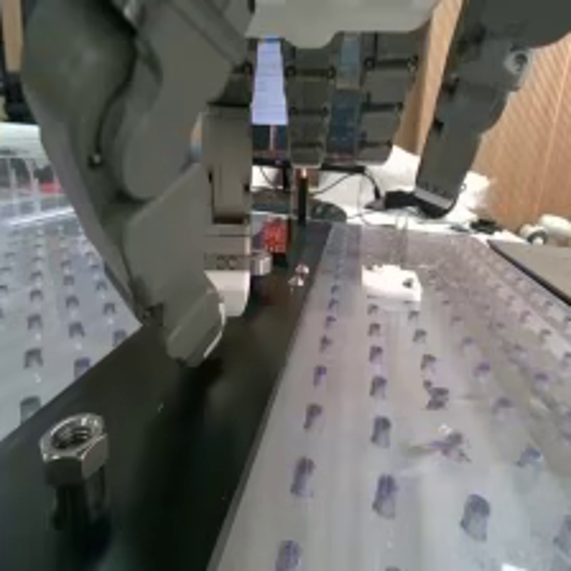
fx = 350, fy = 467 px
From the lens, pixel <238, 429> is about 4.3 inches away.
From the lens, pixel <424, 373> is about 6.1 inches away.
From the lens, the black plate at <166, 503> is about 3.3 inches away.
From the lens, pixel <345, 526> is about 3.5 inches away.
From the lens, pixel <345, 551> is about 3.3 inches away.
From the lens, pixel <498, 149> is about 87.8 inches away.
